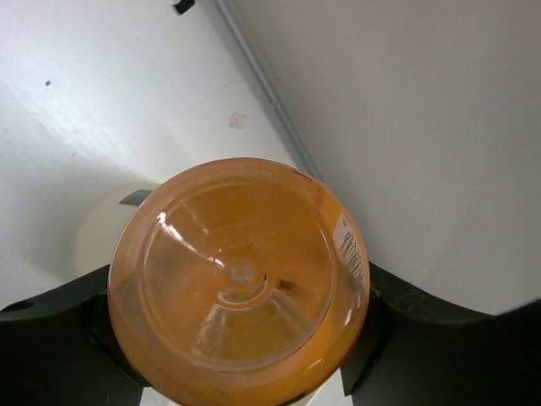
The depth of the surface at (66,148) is 14.2 inches.
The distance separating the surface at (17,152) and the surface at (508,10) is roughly 18.5 inches.
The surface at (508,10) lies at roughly 12.4 inches from the camera.
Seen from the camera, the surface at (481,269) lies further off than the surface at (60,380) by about 21.8 inches.
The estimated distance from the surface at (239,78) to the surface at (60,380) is 19.3 inches.
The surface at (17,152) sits 13.0 inches from the camera.
